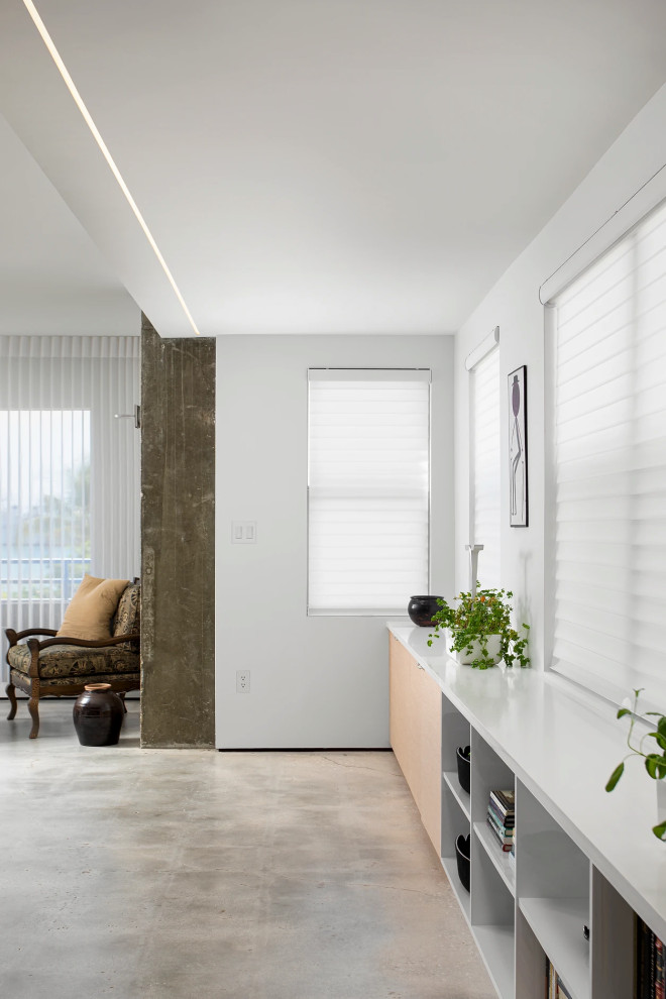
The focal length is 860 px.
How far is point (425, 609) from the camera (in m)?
4.70
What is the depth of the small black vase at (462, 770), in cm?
297.7
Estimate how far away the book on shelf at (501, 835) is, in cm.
244.7
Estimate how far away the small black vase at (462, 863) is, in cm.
294.7
